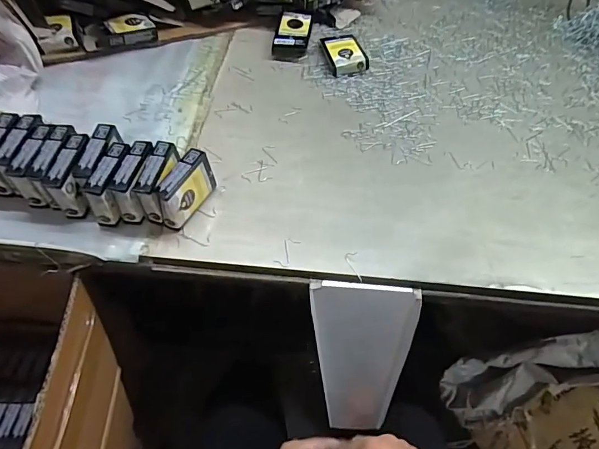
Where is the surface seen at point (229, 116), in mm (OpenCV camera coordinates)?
(-94, -147, 576)

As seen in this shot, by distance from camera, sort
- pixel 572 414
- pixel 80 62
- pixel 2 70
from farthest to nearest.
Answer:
pixel 572 414 > pixel 80 62 > pixel 2 70

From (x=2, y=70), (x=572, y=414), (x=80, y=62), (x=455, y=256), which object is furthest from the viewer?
(x=572, y=414)

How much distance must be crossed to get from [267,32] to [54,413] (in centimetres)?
60.2

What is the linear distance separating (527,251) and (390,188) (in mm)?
174

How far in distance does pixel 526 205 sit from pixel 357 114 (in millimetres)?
252

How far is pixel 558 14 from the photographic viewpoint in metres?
0.733

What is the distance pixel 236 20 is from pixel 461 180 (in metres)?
0.452

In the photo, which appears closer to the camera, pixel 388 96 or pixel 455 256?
pixel 455 256

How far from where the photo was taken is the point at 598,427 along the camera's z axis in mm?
719

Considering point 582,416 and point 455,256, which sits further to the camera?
point 582,416

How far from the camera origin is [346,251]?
17.77 inches

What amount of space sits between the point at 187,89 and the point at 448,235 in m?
0.416

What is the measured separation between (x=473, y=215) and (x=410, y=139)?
139mm

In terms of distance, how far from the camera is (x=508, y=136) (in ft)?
1.812

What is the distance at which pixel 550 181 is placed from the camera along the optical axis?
19.99 inches

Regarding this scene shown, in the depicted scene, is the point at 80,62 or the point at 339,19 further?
the point at 339,19

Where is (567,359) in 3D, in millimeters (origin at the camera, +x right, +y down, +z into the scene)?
(442, 223, 648)

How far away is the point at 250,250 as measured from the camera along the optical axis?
452 millimetres

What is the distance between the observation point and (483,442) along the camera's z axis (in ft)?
2.330

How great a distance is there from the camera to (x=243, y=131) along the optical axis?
1.830 ft

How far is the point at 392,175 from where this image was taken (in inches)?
20.31

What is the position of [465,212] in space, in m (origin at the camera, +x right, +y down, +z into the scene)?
(0.199, -0.014, 0.480)
